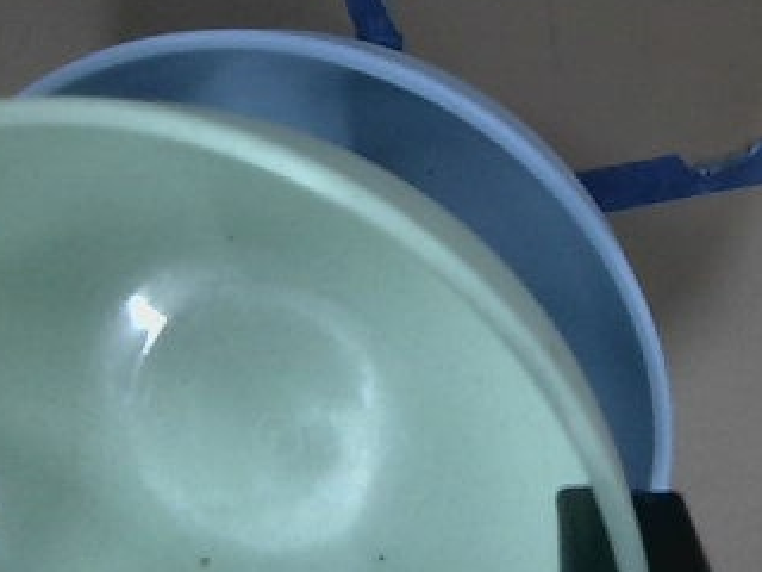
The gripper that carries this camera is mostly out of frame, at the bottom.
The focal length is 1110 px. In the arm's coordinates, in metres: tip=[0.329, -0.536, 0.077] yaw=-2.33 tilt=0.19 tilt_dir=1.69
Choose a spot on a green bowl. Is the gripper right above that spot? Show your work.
Green bowl: pixel (182, 423)
Spot straight below the gripper: (643, 325)
Gap right in the picture ≈ -0.083 m
Gap up in the picture ≈ 0.000 m
Picture right, in the arm's axes = (cos(yaw), sin(yaw)) = (cos(-2.33), sin(-2.33)) = (-0.688, -0.725)
Picture up, in the arm's axes = (-sin(yaw), cos(yaw)) = (0.725, -0.688)
Move = gap right * picture right + gap up * picture up = -0.083 * (-0.688, -0.725) + 0.000 * (0.725, -0.688) = (0.057, 0.060) m
New position = tip + move = (0.329, -0.536) + (0.057, 0.060) = (0.386, -0.476) m
Distance to move = sqrt(0.057^2 + 0.060^2) = 0.083 m
Lined up (within 0.02 m)? 0.083 >= 0.02, so no
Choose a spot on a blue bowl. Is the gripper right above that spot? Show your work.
Blue bowl: pixel (577, 241)
Spot straight below the gripper: (643, 325)
Gap right in the picture ≈ -0.012 m
Gap up in the picture ≈ 0.026 m
Picture right, in the arm's axes = (cos(yaw), sin(yaw)) = (cos(-2.33), sin(-2.33)) = (-0.688, -0.725)
Picture up, in the arm's axes = (-sin(yaw), cos(yaw)) = (0.725, -0.688)
Move = gap right * picture right + gap up * picture up = -0.012 * (-0.688, -0.725) + 0.026 * (0.725, -0.688) = (0.027, -0.009) m
New position = tip + move = (0.329, -0.536) + (0.027, -0.009) = (0.356, -0.545) m
Distance to move = sqrt(0.027^2 + (-0.009)^2) = 0.028 m
Lined up (within 0.02 m)? 0.028 >= 0.02, so no
